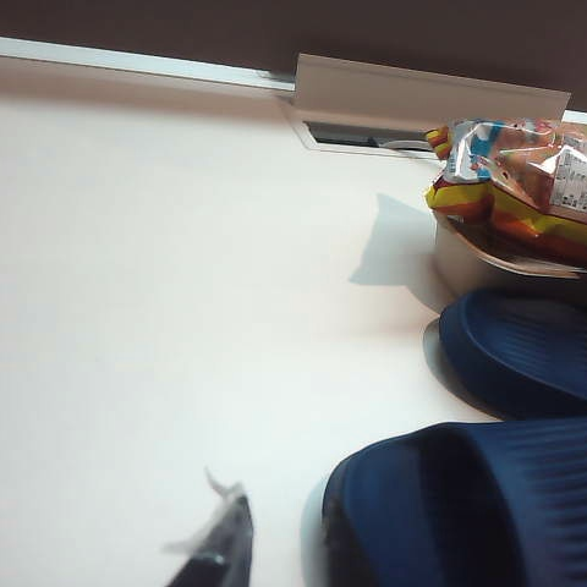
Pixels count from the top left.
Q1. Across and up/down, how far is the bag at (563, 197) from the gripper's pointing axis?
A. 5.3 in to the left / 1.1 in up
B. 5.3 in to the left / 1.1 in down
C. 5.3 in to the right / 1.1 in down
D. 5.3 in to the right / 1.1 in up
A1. C

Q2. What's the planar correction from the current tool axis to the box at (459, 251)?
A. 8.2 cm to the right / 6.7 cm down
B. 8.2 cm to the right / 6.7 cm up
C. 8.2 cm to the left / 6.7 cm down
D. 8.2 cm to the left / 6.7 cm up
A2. A

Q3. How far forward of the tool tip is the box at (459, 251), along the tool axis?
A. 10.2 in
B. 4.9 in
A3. A

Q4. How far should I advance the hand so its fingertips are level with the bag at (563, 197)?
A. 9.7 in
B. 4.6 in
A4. A

